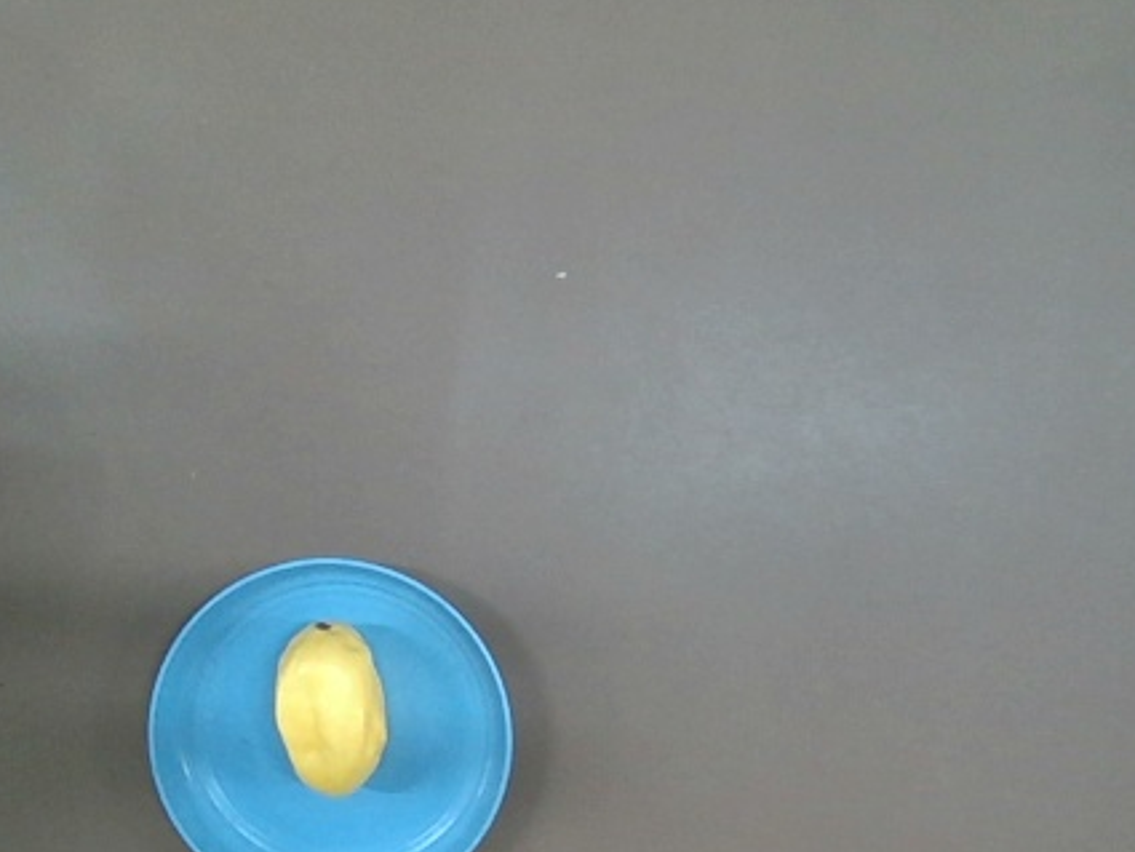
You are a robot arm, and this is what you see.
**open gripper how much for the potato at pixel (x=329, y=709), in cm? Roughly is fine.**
5 centimeters

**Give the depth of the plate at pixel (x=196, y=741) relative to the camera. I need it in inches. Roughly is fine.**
22 inches

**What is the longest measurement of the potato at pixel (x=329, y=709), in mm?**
90 millimeters

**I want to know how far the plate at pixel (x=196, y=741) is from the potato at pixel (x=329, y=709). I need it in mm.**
105 millimeters

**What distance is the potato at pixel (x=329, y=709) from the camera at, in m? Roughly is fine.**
0.52 meters

